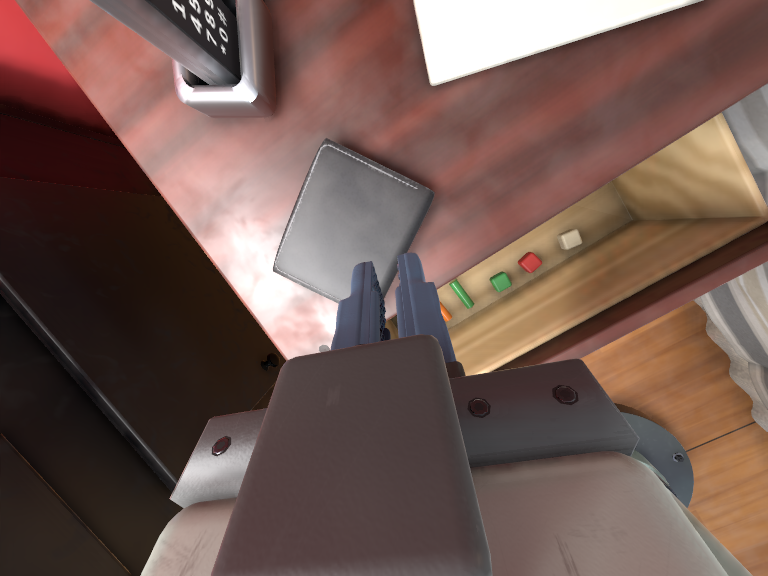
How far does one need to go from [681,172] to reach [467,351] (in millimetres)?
293

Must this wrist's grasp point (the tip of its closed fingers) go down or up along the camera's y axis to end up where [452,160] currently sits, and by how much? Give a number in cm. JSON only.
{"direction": "up", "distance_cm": 9.3}

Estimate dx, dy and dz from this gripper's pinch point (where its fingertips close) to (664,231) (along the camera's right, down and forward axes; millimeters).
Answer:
(319, -61, 185)

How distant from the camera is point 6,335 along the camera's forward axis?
0.29 metres

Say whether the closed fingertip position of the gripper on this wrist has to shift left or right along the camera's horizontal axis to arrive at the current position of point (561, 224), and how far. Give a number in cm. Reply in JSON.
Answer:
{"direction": "right", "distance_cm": 25.3}

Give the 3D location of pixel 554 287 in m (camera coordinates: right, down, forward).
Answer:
(0.220, -0.001, 0.385)

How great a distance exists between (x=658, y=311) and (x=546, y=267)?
0.19 m

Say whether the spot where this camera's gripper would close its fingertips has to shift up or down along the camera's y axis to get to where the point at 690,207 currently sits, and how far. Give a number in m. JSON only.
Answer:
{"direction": "up", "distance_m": 0.084}

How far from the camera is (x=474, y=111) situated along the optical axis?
8.65 inches

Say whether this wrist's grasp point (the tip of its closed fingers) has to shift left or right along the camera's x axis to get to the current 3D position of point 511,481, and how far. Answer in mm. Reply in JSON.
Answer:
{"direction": "right", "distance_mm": 19}

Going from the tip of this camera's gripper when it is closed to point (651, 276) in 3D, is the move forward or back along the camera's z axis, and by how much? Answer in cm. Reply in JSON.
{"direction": "forward", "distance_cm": 12.8}

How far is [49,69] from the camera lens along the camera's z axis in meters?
0.45

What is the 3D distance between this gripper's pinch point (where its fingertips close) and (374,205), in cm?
8.6

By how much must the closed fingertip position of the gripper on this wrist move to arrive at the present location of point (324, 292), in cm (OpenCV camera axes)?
(-5.1, 0.8, 8.1)

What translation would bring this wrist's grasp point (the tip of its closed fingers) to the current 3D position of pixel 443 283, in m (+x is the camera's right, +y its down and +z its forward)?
(0.046, 0.001, 0.089)

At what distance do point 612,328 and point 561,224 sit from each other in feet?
0.69

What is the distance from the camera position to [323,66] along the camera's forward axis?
223 millimetres

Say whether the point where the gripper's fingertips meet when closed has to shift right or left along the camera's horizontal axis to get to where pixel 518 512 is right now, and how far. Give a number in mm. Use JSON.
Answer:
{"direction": "right", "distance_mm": 18}

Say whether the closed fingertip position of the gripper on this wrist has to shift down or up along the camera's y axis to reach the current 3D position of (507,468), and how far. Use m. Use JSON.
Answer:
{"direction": "down", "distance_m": 0.037}

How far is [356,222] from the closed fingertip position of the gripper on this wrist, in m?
0.09
